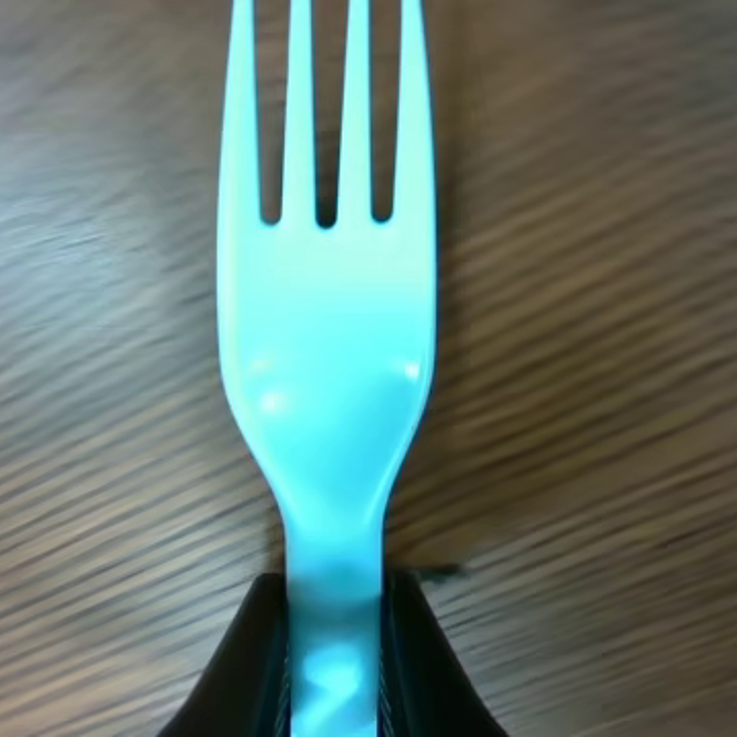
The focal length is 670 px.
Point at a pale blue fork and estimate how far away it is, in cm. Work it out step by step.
Position in the image: (324, 389)
Edges: (222, 368), (432, 368)
Size in pixels = 432 - 222 = 210 px
Real size ≈ 2.6 cm
Distance = focal length · real size / size in pixels = 670 · 2.6 / 210 = 8.3 cm
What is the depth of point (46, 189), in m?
0.08
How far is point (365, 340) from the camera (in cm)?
8.1
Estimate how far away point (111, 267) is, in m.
0.08
